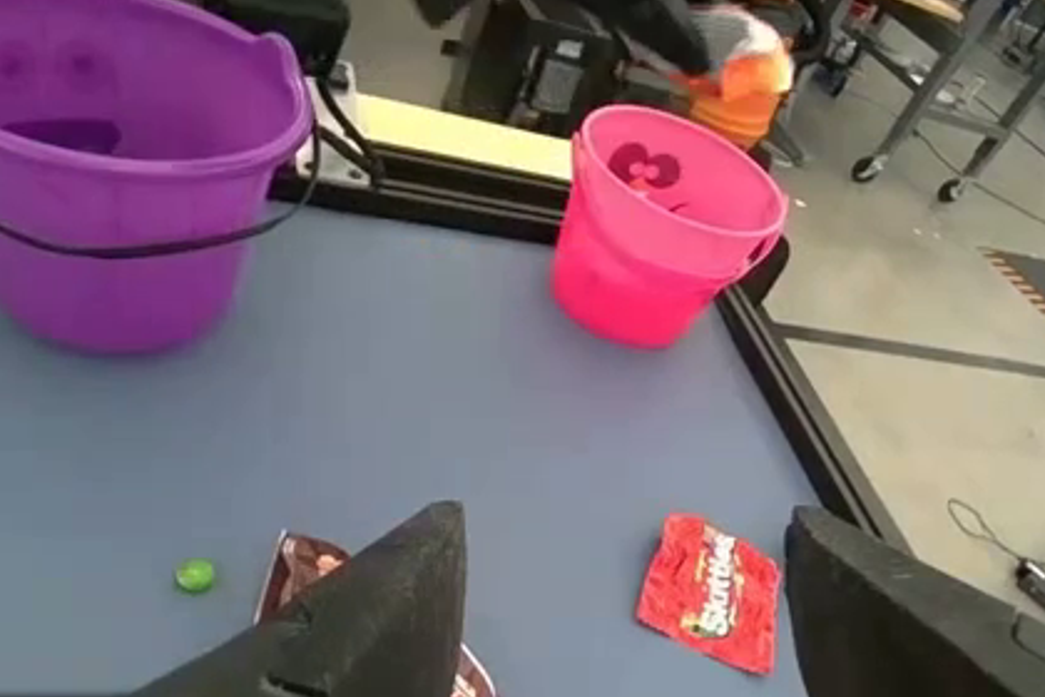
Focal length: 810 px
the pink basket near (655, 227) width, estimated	0.14 m
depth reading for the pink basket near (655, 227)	0.48 m
